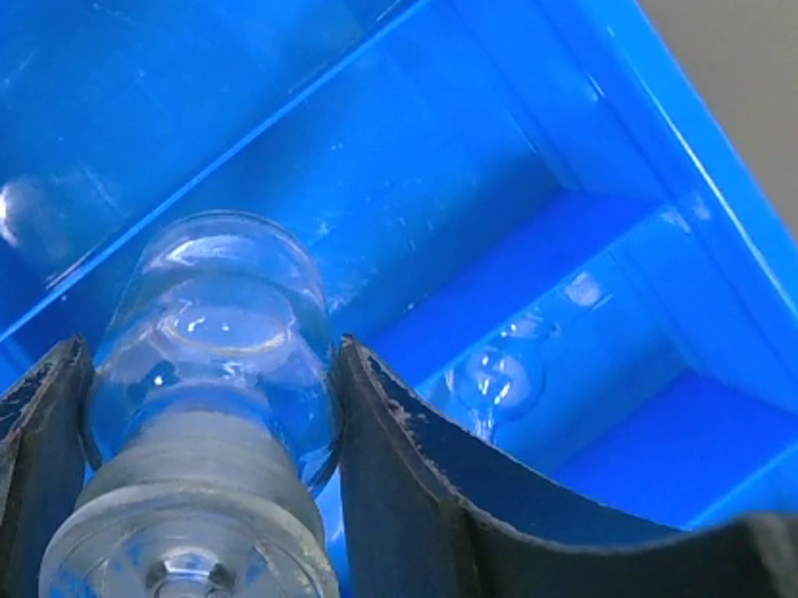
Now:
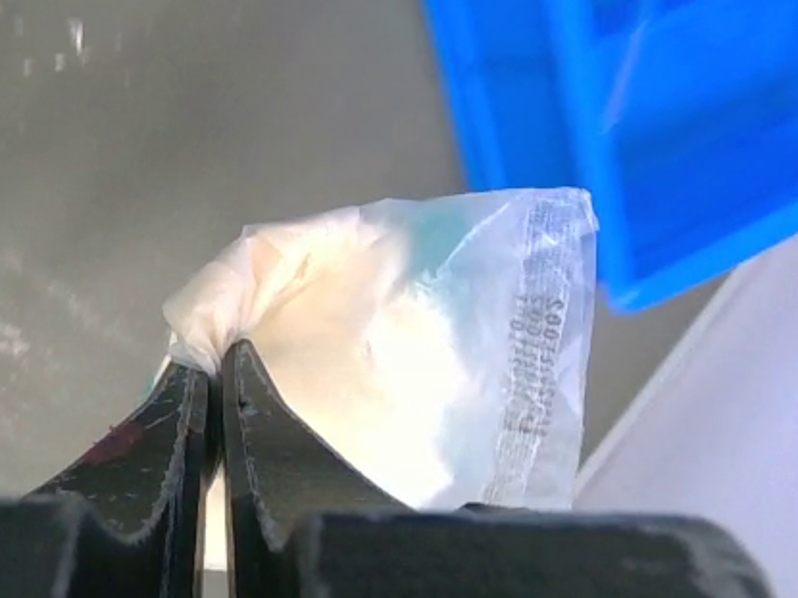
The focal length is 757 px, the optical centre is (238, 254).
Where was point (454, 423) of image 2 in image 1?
out of view
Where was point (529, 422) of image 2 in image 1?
out of view
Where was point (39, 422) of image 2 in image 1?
out of view
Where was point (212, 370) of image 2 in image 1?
on the gripper
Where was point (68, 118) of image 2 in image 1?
out of view
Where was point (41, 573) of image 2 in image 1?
on the gripper
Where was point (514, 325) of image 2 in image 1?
out of view
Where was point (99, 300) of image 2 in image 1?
out of view
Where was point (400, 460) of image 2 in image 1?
out of view
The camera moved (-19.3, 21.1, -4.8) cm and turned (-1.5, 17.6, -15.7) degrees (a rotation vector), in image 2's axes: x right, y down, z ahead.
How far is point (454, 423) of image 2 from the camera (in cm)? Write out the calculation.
Same point in image 1: out of view, so can't triangulate
Depth by eye ~ 16.7 cm
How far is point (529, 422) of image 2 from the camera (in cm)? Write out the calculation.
Same point in image 1: out of view, so can't triangulate
Depth by eye ~ 17.3 cm
